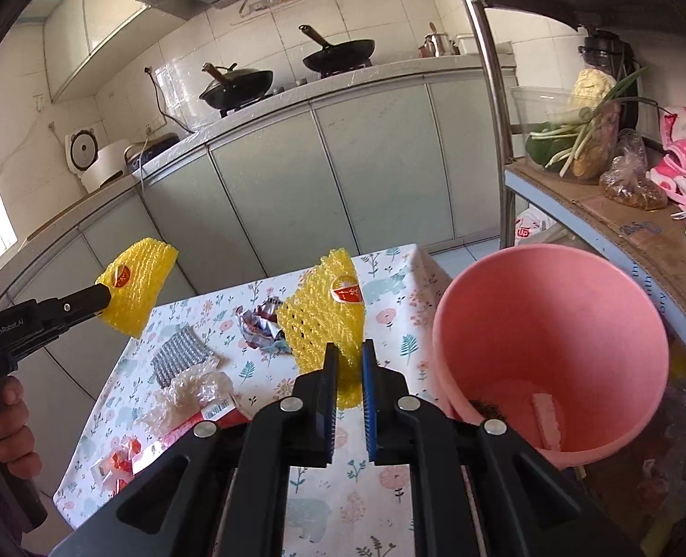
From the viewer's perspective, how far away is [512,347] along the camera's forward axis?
0.296 m

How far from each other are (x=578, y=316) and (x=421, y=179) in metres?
0.828

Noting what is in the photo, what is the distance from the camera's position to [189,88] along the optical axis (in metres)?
1.140

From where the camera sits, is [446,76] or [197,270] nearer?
[446,76]

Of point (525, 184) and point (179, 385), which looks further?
point (525, 184)

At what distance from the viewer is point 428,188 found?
98.4cm

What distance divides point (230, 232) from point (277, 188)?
272 mm

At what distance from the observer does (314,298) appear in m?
0.147

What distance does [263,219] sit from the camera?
1.035 metres

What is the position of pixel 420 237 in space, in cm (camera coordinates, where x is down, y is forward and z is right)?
(-16.5, 110.5, 31.1)

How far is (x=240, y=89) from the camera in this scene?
89.5 cm

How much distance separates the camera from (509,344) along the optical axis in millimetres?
294

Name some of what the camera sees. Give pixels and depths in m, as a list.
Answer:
- floral tablecloth (384,488): 0.159 m
- red sticker (347,291): 0.144 m
- pink bucket (553,296): 0.259 m
- crumpled wrapper (263,330): 0.277 m

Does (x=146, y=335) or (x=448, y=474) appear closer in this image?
(x=448, y=474)

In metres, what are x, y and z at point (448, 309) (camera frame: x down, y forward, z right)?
(0.027, 0.233, 0.092)

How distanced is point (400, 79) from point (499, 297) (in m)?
0.838

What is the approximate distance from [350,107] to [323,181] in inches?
11.09

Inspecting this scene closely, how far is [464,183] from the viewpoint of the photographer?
0.970 meters
